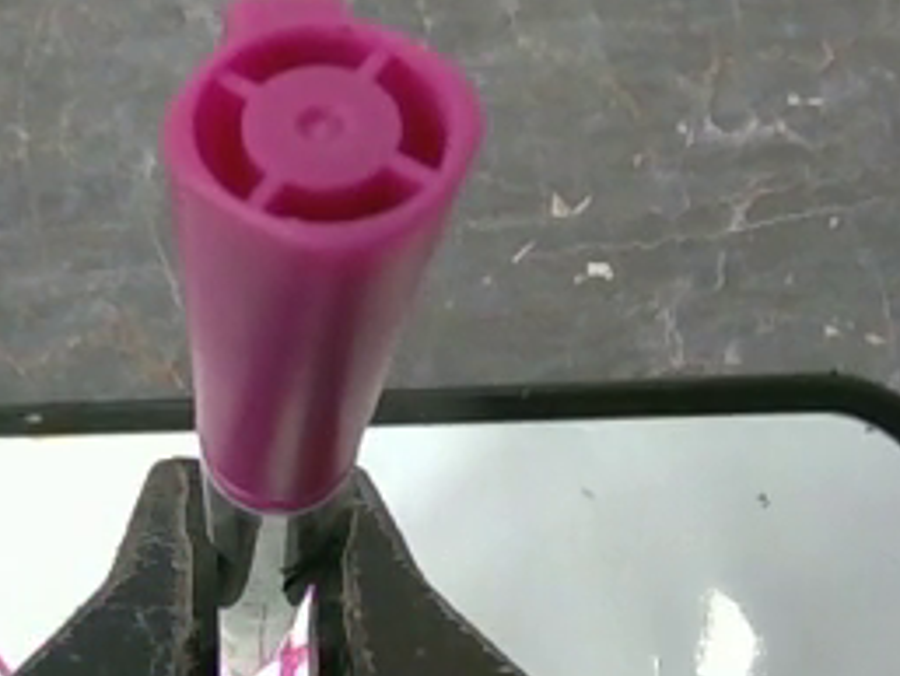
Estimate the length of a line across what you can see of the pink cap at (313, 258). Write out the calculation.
Actual span ≈ 1.2 cm
Endpoints: (173, 204), (412, 296)
Span in pixels = √((412 - 173)² + (296 - 204)²) = 256 px
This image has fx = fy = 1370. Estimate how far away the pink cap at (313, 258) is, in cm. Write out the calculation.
Depth = focal length × actual span / span in pixels = 1370 × 1.2 / 256 = 6.4 cm
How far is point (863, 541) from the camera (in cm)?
19.7
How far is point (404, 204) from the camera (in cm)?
5.9
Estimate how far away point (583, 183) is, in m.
0.401
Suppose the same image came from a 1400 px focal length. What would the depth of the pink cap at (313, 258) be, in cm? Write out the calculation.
Depth = focal length × actual span / span in pixels = 1400 × 1.2 / 256 = 6.6 cm
